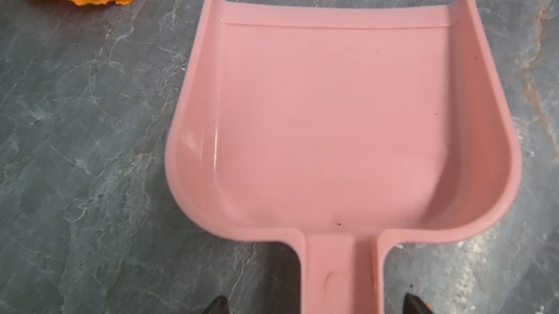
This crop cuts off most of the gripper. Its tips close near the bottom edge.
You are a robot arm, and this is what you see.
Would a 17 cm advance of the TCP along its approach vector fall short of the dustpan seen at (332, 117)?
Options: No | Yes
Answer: No
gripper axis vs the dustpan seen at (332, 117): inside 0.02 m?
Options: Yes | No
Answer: No
